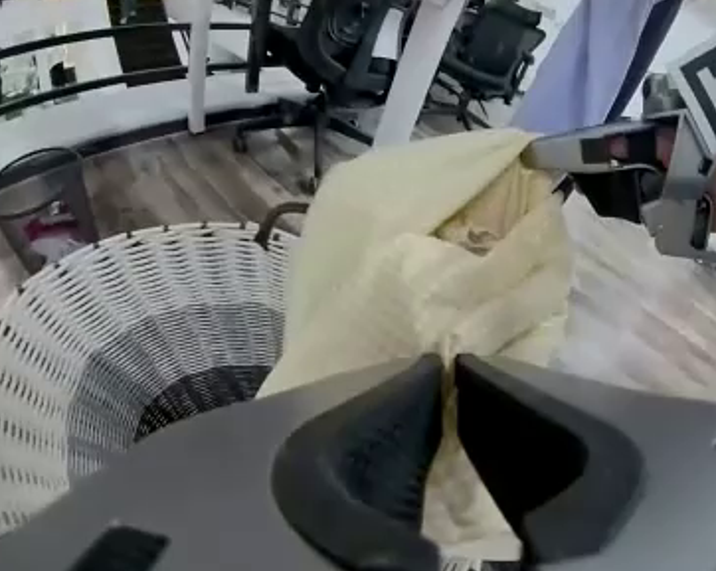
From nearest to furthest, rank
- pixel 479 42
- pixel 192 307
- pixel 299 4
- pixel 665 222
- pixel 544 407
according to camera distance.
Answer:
pixel 544 407
pixel 665 222
pixel 192 307
pixel 299 4
pixel 479 42

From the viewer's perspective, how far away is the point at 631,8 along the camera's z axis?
5.75 inches

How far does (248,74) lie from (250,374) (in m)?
1.336

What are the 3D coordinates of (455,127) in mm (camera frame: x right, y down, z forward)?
(638, -1081, 1773)

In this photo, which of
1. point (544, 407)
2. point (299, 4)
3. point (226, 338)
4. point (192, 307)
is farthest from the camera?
point (299, 4)

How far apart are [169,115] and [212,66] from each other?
12.04 inches

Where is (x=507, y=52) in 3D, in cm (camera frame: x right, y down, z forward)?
(100.3, -167.0, 153.0)

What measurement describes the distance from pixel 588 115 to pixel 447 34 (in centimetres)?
29.8

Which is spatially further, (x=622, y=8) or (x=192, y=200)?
(x=192, y=200)

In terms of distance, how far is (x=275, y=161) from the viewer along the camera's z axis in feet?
3.606

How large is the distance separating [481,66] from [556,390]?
2.409m

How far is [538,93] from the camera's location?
0.923 ft

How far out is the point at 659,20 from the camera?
7.23 inches

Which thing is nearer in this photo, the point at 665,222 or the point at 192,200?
the point at 665,222

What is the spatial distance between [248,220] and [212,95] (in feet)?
2.552

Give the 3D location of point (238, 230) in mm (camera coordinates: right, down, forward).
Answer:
(-134, -57, 331)

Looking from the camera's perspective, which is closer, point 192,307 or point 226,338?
point 192,307

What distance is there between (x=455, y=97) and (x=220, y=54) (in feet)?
5.350

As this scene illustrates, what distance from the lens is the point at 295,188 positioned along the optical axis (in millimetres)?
1028

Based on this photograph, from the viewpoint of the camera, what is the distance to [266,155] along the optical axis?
110.8 centimetres

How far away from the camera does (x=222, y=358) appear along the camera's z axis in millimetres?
488

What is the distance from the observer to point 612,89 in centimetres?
21.3

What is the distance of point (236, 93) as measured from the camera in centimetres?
123.6
